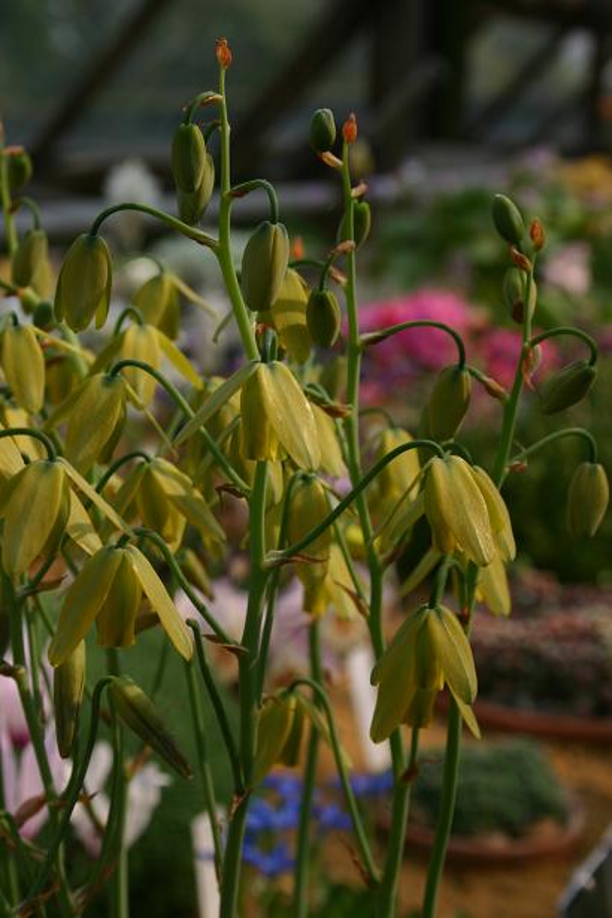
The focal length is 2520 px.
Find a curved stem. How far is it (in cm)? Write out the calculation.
Location: (72, 793)
Endpoints: (33, 897), (108, 676)
Span in pixels = √((108 - 33)² + (897 - 676)²) = 233 px
Actual span ≈ 5.0 cm
Depth = focal length × actual span / span in pixels = 2520 × 5.0 / 233 = 54.1 cm
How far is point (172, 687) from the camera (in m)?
1.02
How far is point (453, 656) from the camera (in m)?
0.54
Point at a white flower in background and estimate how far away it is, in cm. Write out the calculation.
Location: (102, 803)
Endpoints: (79, 839), (153, 763)
Span in pixels = √((153 - 79)² + (839 - 763)²) = 106 px
Actual span ≈ 3.3 cm
Depth = focal length × actual span / span in pixels = 2520 × 3.3 / 106 = 78.5 cm
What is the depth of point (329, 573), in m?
0.60
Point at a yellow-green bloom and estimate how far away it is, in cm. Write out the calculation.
Location: (115, 603)
Endpoints: (60, 615), (166, 591)
Span in pixels = √((166 - 60)² + (615 - 591)²) = 109 px
Actual span ≈ 2.3 cm
Depth = focal length × actual span / span in pixels = 2520 × 2.3 / 109 = 53.2 cm
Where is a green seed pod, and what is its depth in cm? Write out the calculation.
Location: (69, 697)
Endpoints: (61, 757), (81, 641)
Span in pixels = √((81 - 61)² + (757 - 641)²) = 118 px
Actual span ≈ 2.6 cm
Depth = focal length × actual span / span in pixels = 2520 × 2.6 / 118 = 55.5 cm
